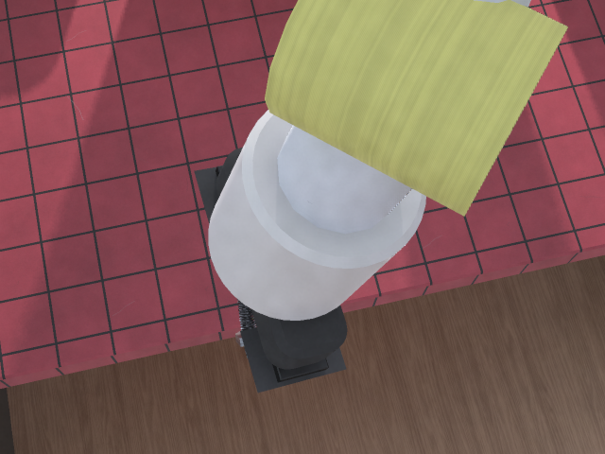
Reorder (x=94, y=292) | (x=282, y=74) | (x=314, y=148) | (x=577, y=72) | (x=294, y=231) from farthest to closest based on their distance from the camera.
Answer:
(x=577, y=72), (x=94, y=292), (x=294, y=231), (x=314, y=148), (x=282, y=74)

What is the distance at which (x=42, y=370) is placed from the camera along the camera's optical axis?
696mm

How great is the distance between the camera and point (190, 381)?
140.3 centimetres

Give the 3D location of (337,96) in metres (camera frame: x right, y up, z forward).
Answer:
(0.009, 0.033, 0.238)

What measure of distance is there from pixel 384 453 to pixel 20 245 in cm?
79.8

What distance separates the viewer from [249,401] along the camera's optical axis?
54.94 inches

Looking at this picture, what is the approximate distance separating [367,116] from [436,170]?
0.022m

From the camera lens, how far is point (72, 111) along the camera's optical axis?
2.523 feet

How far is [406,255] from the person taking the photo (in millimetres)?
734

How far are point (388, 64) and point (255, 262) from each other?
0.120 meters

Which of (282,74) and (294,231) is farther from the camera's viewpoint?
(294,231)

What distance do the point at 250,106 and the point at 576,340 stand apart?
0.860m

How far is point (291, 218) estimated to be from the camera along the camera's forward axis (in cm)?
31.0

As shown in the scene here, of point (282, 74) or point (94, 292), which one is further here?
point (94, 292)

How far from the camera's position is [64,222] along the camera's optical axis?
73.5 cm

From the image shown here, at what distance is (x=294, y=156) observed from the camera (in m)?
0.295

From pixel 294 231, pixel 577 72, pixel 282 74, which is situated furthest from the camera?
pixel 577 72

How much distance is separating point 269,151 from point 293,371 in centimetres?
11.7

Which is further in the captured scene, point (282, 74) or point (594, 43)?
point (594, 43)

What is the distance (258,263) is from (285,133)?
47 millimetres

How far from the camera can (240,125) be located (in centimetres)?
76.9

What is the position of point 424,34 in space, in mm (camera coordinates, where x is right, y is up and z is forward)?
(30, 47, 229)

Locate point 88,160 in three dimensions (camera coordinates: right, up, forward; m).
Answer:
(-0.173, 0.054, 0.754)
